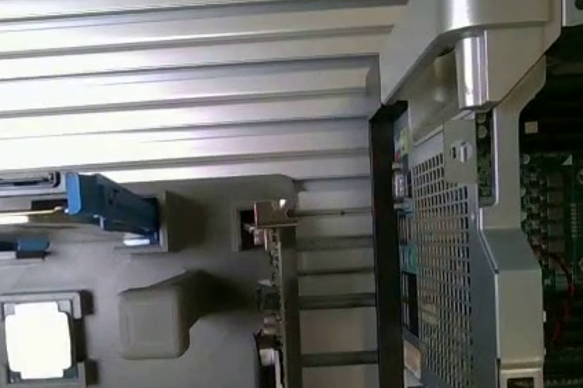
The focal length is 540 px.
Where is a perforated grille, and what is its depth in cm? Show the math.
Pixel: (442, 201)
Endpoints: (439, 156), (449, 383)
Span in pixels = √((449 - 439)² + (383 - 156)²) = 227 px
Actual span ≈ 10.9 cm
Distance from the camera = focal length × actual span / span in pixels = 540 × 10.9 / 227 = 25.9 cm
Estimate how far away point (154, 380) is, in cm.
37.0
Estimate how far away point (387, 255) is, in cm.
34.8
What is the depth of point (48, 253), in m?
0.368
